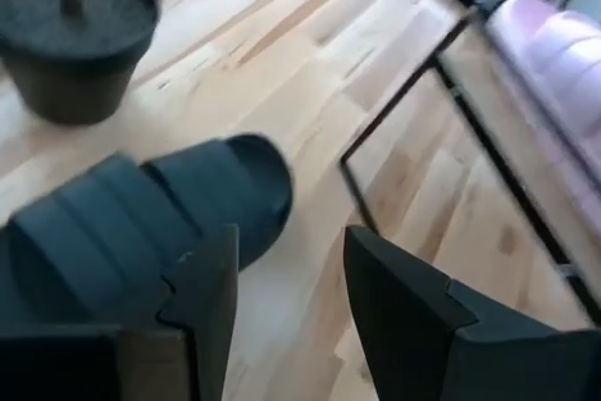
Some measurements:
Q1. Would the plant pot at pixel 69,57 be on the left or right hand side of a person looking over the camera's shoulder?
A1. left

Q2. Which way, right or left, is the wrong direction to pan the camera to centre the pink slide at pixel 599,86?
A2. left

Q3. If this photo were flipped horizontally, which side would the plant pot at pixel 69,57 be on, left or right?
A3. right

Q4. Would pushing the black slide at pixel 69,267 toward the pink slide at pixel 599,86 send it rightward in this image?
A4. yes

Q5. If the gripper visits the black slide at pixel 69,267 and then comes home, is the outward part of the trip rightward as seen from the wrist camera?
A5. no

